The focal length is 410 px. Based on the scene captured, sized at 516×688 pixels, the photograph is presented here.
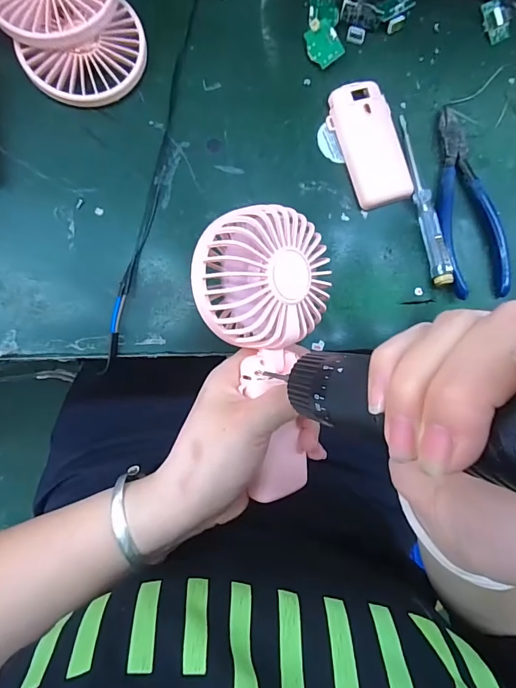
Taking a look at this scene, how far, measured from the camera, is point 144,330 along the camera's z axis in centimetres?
29.9

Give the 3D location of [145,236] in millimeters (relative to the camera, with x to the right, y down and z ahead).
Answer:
(-82, -78, 303)

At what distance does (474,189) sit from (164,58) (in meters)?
0.259

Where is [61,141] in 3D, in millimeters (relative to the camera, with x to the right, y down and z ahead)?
(-140, -145, 296)

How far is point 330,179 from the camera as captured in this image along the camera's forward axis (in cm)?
31.9

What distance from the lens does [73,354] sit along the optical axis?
29.3 cm

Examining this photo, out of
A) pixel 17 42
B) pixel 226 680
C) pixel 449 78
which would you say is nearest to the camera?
pixel 226 680

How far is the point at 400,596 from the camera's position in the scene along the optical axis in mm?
239

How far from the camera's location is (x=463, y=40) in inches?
13.34

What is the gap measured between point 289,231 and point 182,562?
20.5cm

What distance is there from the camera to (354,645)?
0.208 m

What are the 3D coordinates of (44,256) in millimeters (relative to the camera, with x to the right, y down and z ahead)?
(-151, -62, 294)

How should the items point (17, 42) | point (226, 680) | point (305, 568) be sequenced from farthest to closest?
point (17, 42)
point (305, 568)
point (226, 680)

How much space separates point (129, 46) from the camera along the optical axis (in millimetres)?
300

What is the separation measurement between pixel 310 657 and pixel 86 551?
13.8 centimetres

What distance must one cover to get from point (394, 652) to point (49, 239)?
32.8 centimetres

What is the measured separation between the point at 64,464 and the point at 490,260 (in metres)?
0.454

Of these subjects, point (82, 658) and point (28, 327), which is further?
point (28, 327)

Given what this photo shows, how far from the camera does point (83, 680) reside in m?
0.177

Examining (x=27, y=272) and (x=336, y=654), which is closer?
(x=336, y=654)

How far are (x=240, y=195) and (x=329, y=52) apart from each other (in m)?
0.130

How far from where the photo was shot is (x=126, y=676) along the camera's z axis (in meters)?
0.180
